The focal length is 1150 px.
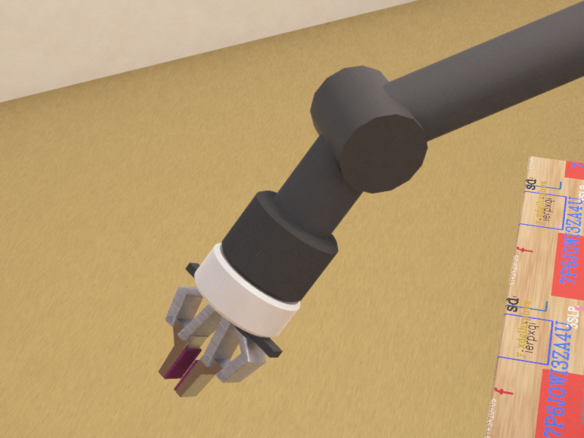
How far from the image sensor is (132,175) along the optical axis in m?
2.734

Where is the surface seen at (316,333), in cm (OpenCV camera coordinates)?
(4.8, 22.8, 228.7)

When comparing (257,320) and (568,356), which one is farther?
(568,356)

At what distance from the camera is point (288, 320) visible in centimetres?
72.2

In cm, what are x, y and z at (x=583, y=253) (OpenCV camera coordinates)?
(29.8, 3.5, 117.9)

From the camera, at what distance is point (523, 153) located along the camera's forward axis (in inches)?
110.04

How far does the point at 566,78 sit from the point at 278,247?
7.86 inches

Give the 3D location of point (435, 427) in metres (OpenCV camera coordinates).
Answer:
(0.259, 0.376, 2.085)

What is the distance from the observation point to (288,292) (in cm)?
70.4

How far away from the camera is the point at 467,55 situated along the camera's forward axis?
688 mm

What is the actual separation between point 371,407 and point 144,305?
533mm

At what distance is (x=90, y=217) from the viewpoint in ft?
8.541

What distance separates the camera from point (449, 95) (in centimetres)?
67.9

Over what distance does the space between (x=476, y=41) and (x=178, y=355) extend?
2.643 meters

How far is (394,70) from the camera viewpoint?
312.5 cm

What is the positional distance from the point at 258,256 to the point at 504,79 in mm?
180

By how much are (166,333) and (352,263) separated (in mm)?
435

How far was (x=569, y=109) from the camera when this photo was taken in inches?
116.33

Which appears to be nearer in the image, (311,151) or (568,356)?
(311,151)

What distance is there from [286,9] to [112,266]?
3.682 feet
